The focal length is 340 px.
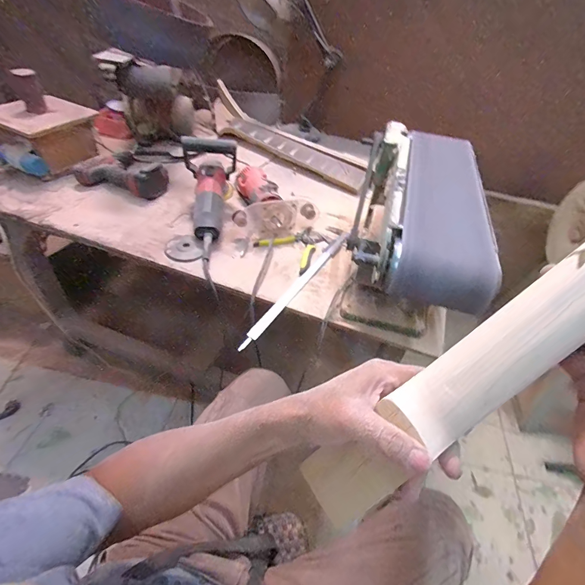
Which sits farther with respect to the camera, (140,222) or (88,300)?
(88,300)

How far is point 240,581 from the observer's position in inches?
16.48

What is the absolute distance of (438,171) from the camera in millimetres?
497

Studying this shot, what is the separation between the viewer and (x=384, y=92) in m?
1.12

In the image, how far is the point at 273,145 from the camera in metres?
1.05

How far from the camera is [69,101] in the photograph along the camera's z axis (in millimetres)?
938

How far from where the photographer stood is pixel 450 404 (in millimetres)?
255

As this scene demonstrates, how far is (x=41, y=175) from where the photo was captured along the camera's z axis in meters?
0.86

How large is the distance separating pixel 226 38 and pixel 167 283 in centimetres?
91.3

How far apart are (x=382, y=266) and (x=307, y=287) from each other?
323mm

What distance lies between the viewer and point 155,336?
1.38m

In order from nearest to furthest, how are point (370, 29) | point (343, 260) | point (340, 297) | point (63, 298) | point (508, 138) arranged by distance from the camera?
point (340, 297)
point (343, 260)
point (370, 29)
point (508, 138)
point (63, 298)

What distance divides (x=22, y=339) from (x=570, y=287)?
1.63 meters

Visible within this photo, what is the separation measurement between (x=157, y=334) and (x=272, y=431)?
3.969 feet

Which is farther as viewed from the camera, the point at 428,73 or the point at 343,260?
the point at 428,73

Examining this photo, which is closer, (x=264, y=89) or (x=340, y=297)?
(x=340, y=297)

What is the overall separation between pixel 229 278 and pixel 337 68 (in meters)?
0.87

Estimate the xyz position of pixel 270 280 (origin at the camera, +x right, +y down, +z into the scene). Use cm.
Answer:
(-4.6, -2.4, 69.8)

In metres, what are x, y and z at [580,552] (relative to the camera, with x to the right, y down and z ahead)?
(0.187, 0.169, 0.219)

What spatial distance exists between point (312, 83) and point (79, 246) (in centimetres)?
101.3

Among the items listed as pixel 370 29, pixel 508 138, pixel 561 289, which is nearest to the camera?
pixel 561 289

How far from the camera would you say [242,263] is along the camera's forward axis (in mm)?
719

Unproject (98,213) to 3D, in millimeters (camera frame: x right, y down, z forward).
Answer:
(-463, -188, 807)
